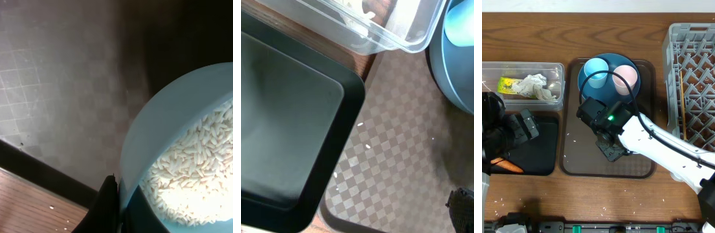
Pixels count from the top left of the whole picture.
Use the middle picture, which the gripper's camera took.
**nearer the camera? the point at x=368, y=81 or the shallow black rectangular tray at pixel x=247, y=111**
the shallow black rectangular tray at pixel x=247, y=111

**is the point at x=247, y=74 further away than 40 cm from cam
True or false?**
false

